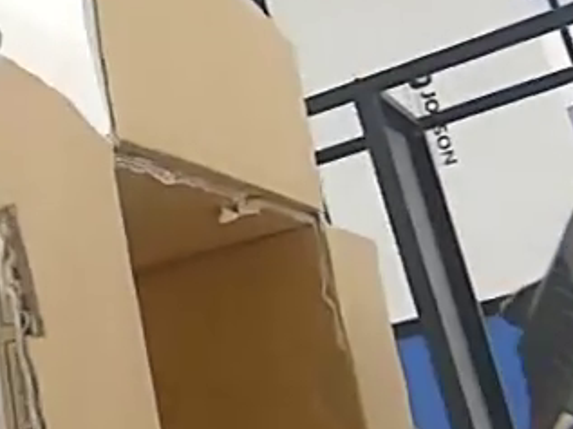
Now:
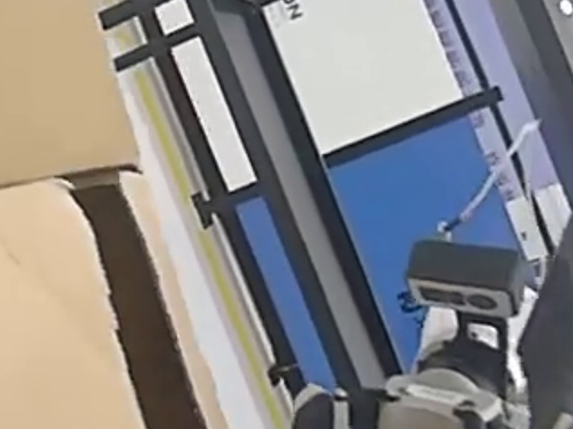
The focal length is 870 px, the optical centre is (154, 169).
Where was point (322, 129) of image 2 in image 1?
[466, 283]
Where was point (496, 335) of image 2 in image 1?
out of view
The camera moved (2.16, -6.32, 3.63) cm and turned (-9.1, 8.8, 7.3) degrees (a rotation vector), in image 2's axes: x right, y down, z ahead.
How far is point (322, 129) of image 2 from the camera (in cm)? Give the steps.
Same point in image 1: (466, 283)
Lens distortion: small
Without the rotation = (466, 283) rotated by (9.1, -8.8, -7.3) degrees = (324, 112)
Disparity in y = 112 - 129 = -17 px
Pixels from centre = 112 - 169 = -57 px
Depth = (focal length * move down - pixels from centre * move ahead) / disparity = (870 * (-6.32) - (-57) * 3.63) / (-17) = (-5498.4 - (-206.91)) / (-17) = -5291.49 / (-17) = 311.3 cm
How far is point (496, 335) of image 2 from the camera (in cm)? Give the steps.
Same point in image 1: out of view, so can't triangulate
Depth by eye ≈ 56.6 cm
